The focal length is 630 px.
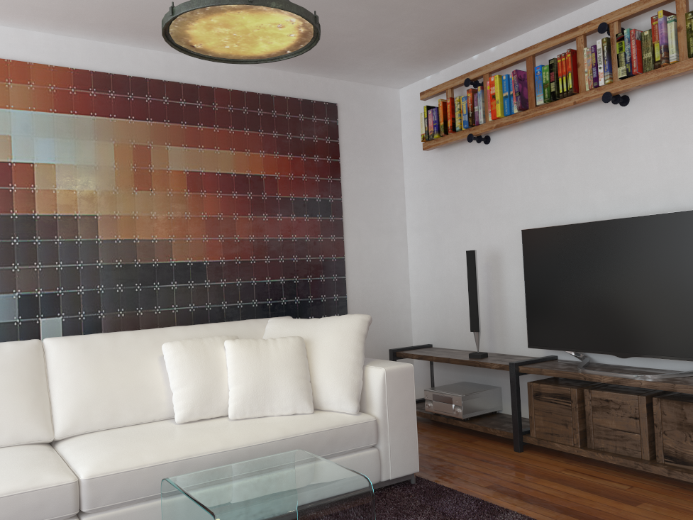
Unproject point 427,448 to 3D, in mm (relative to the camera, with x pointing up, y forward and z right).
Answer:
(-1121, 3734, 481)

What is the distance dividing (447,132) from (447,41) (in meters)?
0.61

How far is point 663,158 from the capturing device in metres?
3.19

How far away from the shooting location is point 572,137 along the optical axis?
12.0ft

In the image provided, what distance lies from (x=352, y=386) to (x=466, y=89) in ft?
7.86

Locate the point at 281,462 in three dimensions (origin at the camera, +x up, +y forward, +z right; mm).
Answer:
(-761, 2371, -246)

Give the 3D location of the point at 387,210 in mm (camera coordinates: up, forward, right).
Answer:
(383, 4850, 318)

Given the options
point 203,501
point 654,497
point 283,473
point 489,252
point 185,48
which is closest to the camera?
point 203,501

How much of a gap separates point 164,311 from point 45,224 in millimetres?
832

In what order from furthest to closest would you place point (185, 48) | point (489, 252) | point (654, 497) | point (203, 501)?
point (489, 252)
point (654, 497)
point (185, 48)
point (203, 501)

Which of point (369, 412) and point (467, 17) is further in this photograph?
point (467, 17)

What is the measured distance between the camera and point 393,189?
16.0ft

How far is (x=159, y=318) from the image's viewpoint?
384 cm

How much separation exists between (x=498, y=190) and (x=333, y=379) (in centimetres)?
187

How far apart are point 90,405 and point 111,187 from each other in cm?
145

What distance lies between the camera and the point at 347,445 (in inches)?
112

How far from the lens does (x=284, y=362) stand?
2980mm

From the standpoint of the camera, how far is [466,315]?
14.5 ft

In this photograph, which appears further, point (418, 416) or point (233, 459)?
point (418, 416)

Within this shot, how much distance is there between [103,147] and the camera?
12.1 feet

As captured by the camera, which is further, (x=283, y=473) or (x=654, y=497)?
(x=654, y=497)

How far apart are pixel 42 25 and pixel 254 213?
63.7 inches

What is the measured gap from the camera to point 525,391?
398cm
